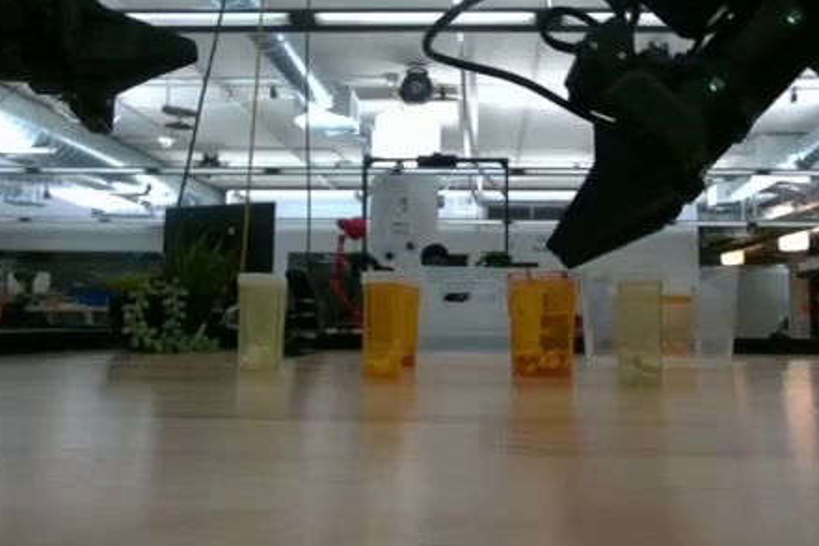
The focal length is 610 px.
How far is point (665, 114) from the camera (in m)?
0.30
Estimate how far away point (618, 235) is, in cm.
42.5
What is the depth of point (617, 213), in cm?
34.5
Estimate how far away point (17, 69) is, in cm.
39.2
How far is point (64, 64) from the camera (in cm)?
42.1
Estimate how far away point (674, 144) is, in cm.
29.7
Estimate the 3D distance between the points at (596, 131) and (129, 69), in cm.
32.8
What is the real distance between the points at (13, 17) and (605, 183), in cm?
34.3
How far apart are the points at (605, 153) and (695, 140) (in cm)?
6.0
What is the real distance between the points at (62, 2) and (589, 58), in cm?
32.9
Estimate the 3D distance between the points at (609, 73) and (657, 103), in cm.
7.8
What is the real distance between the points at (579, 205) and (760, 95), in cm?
12.8
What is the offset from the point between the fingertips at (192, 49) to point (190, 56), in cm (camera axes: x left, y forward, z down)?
0.2, 0.2, 0.5
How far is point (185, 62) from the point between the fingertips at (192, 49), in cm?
1.1
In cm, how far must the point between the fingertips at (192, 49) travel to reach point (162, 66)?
2.4
